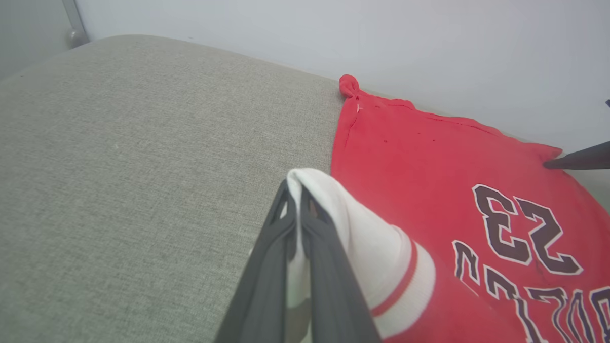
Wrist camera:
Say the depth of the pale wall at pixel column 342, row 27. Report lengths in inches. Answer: About 18.9 inches
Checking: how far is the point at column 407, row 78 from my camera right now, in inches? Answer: About 20.7 inches
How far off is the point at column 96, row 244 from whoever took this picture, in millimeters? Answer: About 149 millimeters
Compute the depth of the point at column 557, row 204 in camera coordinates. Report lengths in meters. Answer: About 0.259 meters
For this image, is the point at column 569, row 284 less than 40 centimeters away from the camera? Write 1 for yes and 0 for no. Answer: 1
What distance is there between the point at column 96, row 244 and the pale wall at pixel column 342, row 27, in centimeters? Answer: About 50.9 centimeters
